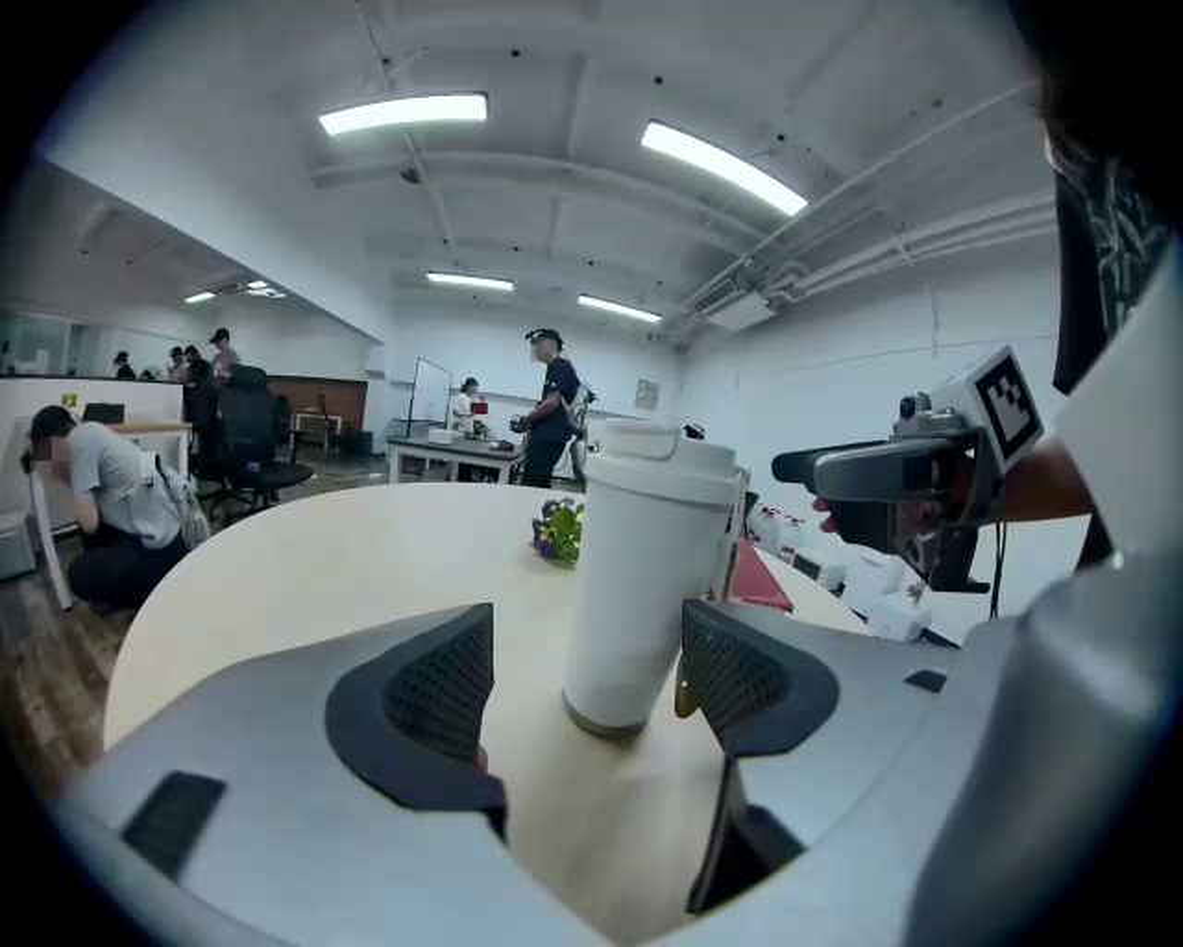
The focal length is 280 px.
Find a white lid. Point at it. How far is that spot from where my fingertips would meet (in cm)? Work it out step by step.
Where the fingertips would meet: at (611, 599), depth ≈ 11.0 cm
White lid: at (647, 459), depth ≈ 12.7 cm
Forward = object depth − fingertip depth = 12.7 − 11.0 = 1.7 cm
Right of the fingertips ≈ 1.7 cm
Down from the fingertips ≈ -5.9 cm
Distance = √(forward² + right² + down²) = √(1.7² + 1.7² + (-5.9)²) = 6.4 cm
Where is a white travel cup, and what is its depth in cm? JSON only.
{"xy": [658, 502], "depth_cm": 12.4}
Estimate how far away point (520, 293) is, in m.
4.470
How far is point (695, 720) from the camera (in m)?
0.166
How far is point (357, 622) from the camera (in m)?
0.200
